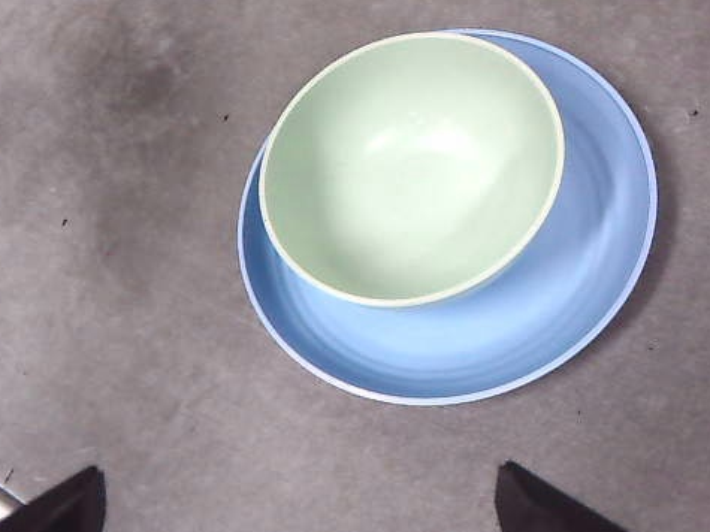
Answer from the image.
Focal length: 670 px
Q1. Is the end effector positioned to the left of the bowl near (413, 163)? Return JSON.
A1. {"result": true}

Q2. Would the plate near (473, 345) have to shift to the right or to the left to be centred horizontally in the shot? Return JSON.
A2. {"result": "left"}

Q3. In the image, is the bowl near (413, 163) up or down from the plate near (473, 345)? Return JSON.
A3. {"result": "up"}

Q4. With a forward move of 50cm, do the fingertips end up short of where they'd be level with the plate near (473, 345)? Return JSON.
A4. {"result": false}

